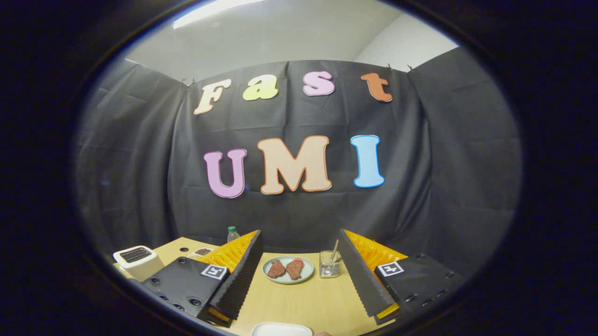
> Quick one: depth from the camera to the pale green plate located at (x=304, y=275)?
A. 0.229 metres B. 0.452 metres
B.
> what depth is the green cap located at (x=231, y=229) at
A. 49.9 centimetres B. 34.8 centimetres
A.
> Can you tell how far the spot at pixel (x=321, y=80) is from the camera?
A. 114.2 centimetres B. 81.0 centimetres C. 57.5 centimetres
B.
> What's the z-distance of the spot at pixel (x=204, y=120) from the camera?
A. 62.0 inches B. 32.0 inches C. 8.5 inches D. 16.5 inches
B.
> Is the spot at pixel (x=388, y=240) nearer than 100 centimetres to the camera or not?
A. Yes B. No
A.
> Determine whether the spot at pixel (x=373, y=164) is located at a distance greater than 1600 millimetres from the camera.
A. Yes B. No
B.
